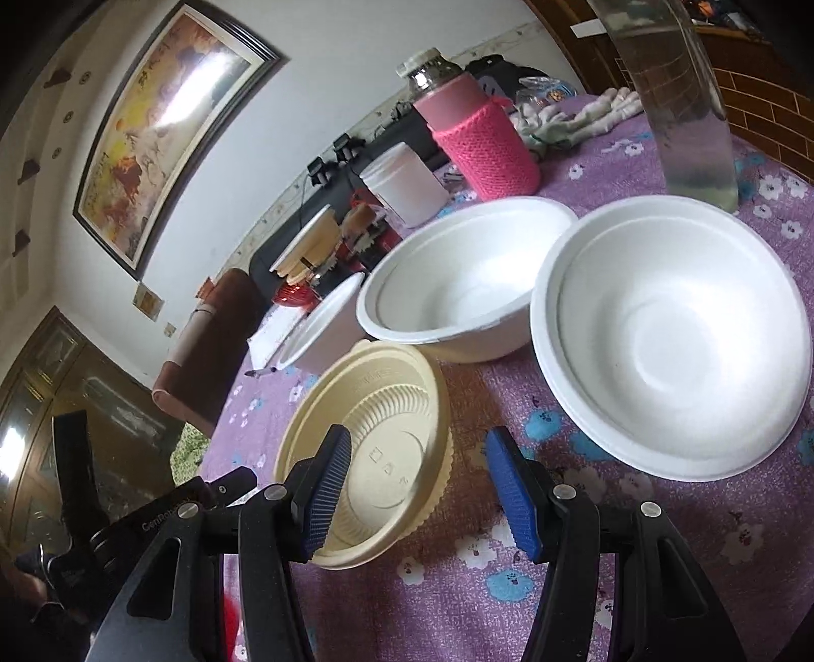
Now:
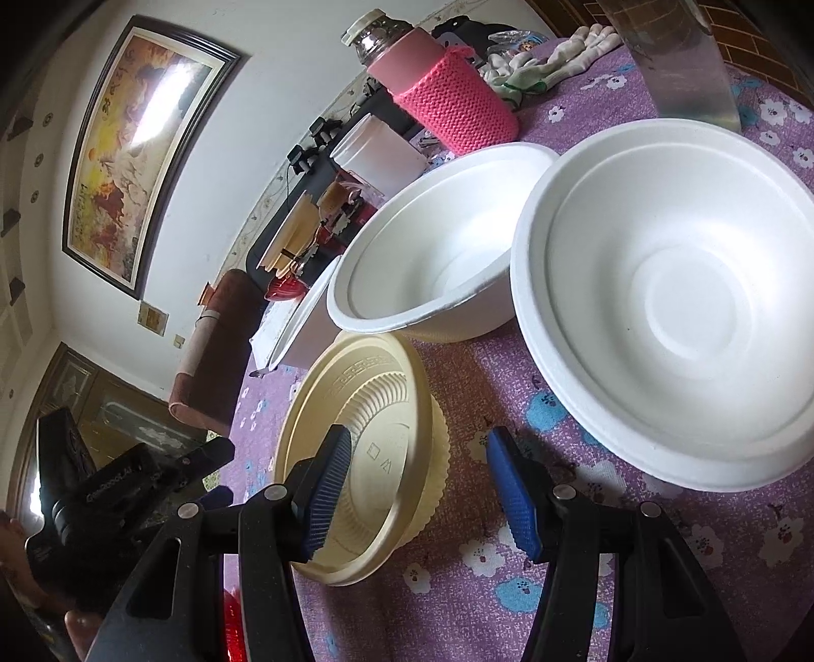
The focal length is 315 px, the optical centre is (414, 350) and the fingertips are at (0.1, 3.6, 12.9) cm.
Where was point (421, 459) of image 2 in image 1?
[435, 461]
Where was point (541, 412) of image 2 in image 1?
[538, 425]
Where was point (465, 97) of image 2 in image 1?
[499, 146]
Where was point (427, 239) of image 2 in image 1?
[450, 269]
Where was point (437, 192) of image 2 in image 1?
[464, 229]
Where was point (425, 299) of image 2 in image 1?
[442, 321]
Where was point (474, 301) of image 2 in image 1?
[497, 328]
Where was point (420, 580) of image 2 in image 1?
[414, 573]
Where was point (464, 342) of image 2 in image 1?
[474, 364]
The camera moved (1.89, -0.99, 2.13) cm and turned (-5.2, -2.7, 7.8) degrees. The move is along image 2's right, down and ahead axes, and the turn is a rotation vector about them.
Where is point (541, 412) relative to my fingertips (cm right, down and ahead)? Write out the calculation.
Same point in image 1: (538, 425)
Lens distortion: small
With the camera's turn undone = (538, 425) rotated by (5.2, 2.7, -7.8) degrees = (561, 378)
Disparity in y = 378 - 412 = -34 px
Pixels from centre = 378 - 350 = 28 px
Depth = (focal length * move down - pixels from centre * move ahead) / disparity = (315 * (-0.99) - 28 * 2.13) / (-34) = (-311.85 - 59.64) / (-34) = -371.49 / (-34) = 10.9 cm
Right of the camera ≈ 4.7 cm
Down from the camera ≈ 2.3 cm
Offset = (right, down, depth) - fingertips = (4.7, 2.3, 10.9) - (0.1, 3.6, 12.9) = (4.6, -1.3, -2.0) cm
If I closed now, would that point be between the fingertips? no
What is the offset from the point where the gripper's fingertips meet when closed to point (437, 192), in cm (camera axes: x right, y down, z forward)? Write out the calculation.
Same point in image 1: (464, 229)
Lens distortion: small
With the camera's turn undone = (464, 229) rotated by (5.2, 2.7, -7.8) degrees = (462, 187)
Disparity in x = 462 - 437 = 25 px
Pixels from centre = 462 - 414 = 48 px
Depth = (focal length * move right - pixels from centre * move ahead) / disparity = (315 * 1.89 - 48 * 2.13) / 25 = (595.35 - 102.24) / 25 = 493.11 / 25 = 19.7 cm
Right of the camera ≈ 1.5 cm
Down from the camera ≈ -10.9 cm
Offset = (right, down, depth) - fingertips = (1.5, -10.9, 19.7) - (0.1, 3.6, 12.9) = (1.4, -14.5, 6.8) cm
If I closed now, would that point be between the fingertips? no
